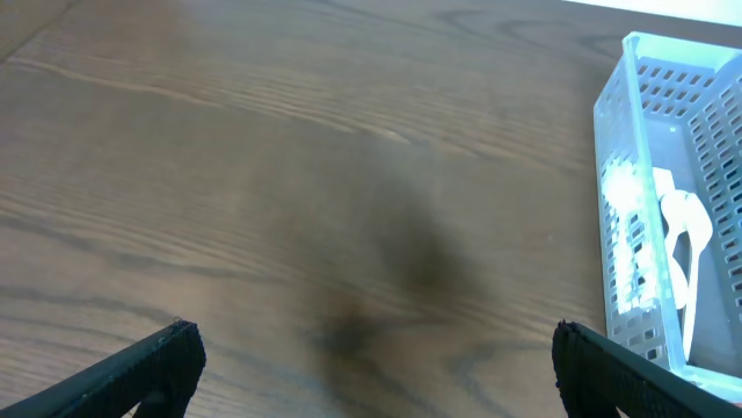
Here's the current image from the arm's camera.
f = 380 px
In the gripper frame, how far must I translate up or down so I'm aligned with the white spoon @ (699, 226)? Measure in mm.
Down by 95 mm.
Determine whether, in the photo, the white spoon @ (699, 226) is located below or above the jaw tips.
Above.
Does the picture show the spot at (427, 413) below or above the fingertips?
Below.
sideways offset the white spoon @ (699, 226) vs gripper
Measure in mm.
Right by 303 mm.
